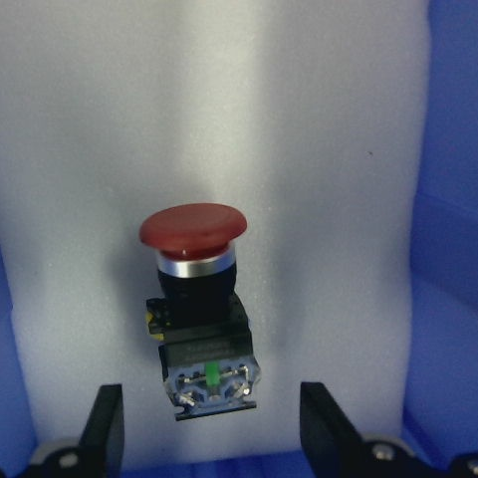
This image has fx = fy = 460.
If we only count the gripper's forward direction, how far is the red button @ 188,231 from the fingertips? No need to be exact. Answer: 1 cm.
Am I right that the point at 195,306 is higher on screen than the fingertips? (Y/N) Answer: Y.
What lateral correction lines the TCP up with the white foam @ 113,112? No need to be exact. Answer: 4 cm to the left.
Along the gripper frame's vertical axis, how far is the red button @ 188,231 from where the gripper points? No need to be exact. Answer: 6 cm up.
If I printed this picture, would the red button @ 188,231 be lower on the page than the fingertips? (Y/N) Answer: N.
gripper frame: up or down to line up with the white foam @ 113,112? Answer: Up.
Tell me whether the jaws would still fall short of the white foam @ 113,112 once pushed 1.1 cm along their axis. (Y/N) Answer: Y.
